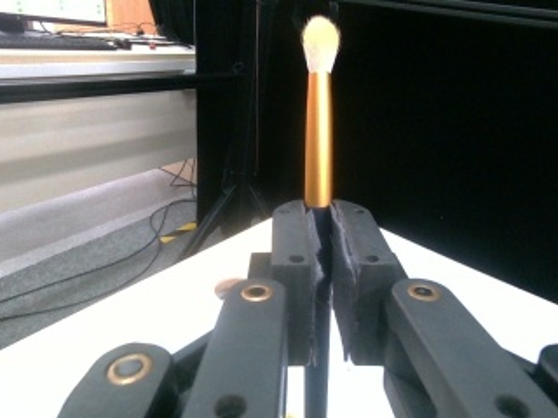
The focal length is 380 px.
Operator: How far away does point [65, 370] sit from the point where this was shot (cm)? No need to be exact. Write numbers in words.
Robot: thirty-two centimetres
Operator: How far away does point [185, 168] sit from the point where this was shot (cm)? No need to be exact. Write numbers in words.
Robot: two hundred centimetres
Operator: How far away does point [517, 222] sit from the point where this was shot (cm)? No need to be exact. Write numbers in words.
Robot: one hundred one centimetres
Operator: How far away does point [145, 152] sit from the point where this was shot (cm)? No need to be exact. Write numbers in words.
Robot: one hundred fifty-seven centimetres
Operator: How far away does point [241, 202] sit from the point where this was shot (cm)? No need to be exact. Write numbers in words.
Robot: one hundred fifty-one centimetres
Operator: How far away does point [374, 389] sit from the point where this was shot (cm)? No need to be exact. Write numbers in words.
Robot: thirty-two centimetres
